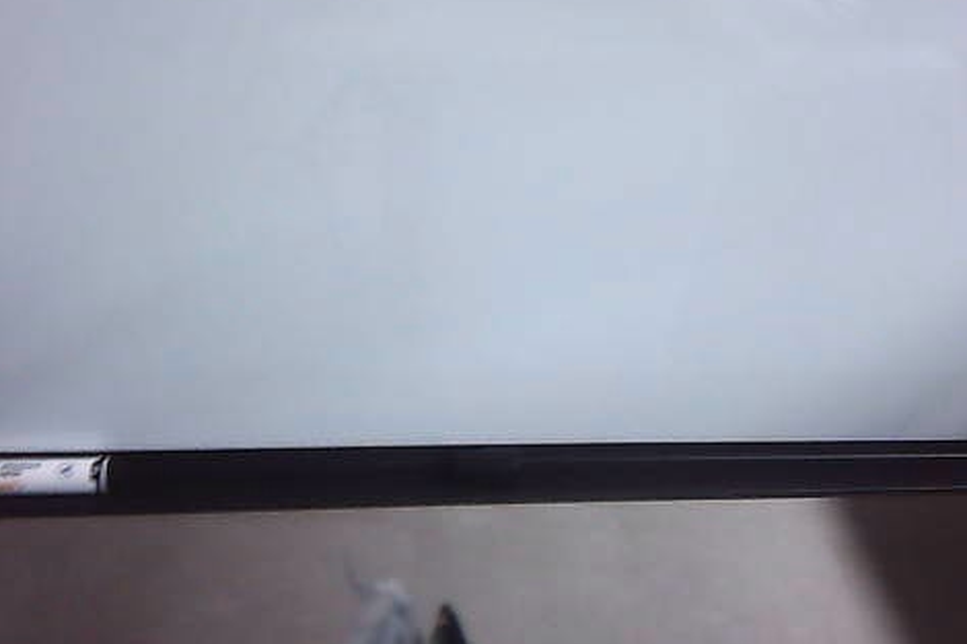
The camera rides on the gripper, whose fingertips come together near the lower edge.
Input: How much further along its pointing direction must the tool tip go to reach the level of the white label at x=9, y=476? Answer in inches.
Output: ~9.7 inches
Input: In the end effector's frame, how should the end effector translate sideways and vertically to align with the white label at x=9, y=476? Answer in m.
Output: left: 0.210 meters, down: 0.197 meters
